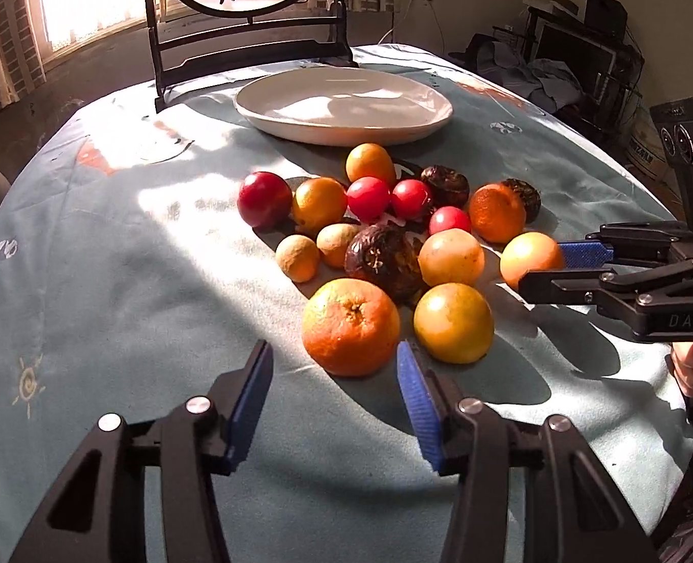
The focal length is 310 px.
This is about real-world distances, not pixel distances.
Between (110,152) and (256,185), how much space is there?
254 mm

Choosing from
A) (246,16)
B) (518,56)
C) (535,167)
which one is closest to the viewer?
(535,167)

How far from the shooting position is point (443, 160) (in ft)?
0.930

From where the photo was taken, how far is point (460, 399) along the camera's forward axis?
3.25 inches

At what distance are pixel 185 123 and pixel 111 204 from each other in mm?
170

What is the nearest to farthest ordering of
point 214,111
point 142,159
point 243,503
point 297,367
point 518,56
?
point 243,503 → point 297,367 → point 142,159 → point 214,111 → point 518,56

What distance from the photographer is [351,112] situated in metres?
0.336

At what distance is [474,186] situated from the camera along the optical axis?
259 millimetres

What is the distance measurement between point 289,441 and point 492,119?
427 millimetres

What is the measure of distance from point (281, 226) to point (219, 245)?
45mm

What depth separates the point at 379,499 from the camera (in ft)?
0.359

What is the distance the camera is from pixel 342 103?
35.7 centimetres

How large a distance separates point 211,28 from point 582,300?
1219 mm

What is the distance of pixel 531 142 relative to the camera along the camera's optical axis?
31.1 centimetres

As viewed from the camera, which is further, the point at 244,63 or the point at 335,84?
the point at 244,63

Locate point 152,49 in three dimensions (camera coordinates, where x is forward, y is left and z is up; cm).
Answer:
(32.3, 30.8, 36.8)

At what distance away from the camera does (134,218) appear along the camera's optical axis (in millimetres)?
208

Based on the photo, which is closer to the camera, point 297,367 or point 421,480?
point 421,480

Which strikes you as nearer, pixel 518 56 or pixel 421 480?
pixel 421 480

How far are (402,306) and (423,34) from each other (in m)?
1.419

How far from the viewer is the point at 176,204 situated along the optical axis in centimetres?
22.1

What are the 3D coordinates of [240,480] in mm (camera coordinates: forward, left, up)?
(112, 45, -88)

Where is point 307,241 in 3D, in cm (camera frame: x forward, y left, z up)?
(17.6, 2.2, 2.3)
